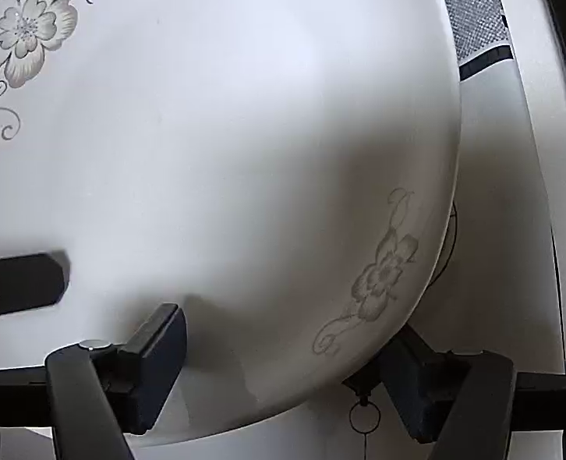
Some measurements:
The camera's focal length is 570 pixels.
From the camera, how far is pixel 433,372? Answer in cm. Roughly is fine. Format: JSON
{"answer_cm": 9}
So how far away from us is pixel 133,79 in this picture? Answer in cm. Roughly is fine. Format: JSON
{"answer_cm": 18}
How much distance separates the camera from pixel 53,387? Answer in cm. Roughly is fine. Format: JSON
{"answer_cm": 8}
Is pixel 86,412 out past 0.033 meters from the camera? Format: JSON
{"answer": true}
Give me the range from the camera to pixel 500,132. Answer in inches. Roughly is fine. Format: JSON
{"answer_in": 6}
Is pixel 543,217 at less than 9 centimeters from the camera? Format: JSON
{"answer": false}
